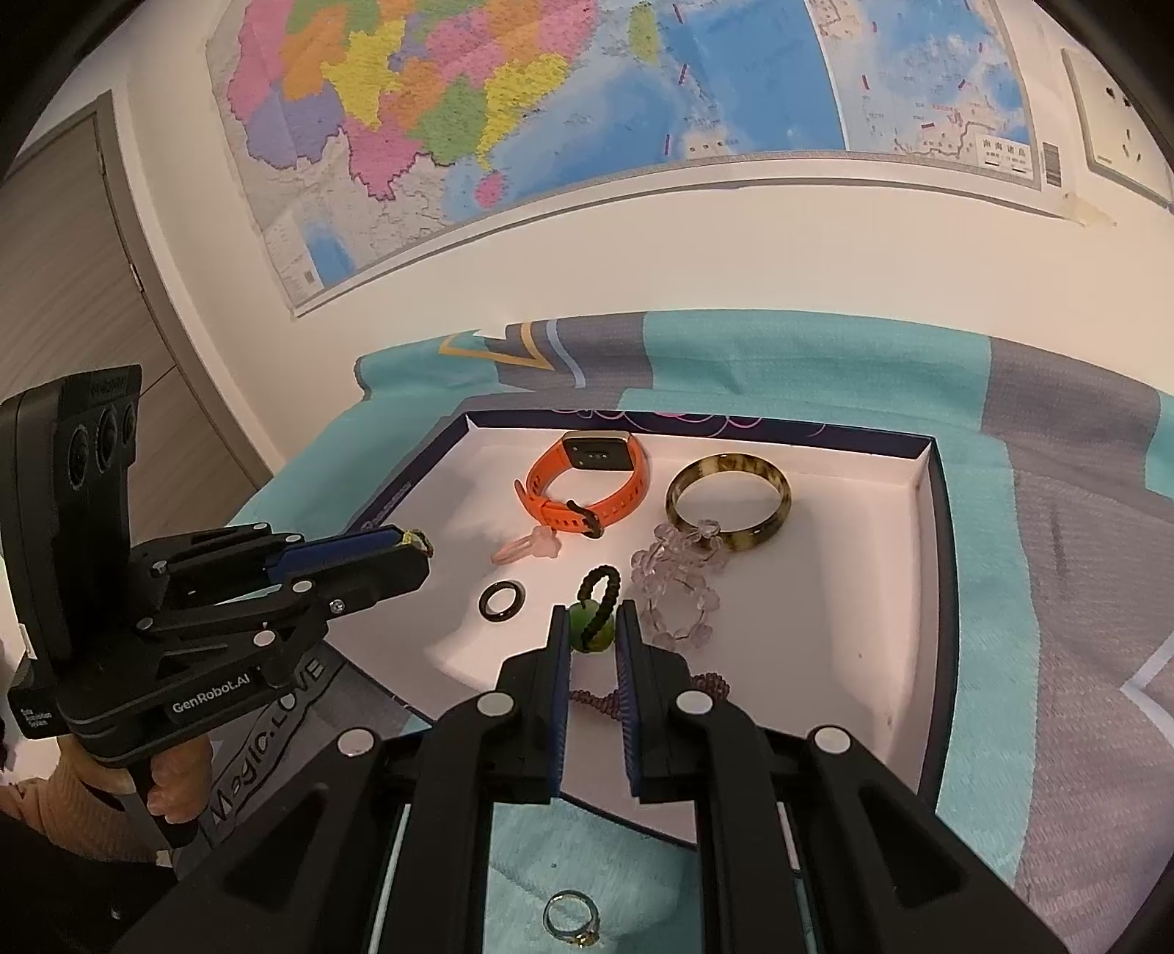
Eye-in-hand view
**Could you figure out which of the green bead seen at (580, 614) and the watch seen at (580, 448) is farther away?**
The farther one is the watch.

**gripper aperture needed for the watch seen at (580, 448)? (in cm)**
Probably around 6.7 cm.

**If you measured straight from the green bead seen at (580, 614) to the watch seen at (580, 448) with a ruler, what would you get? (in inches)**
Approximately 5.8 in.

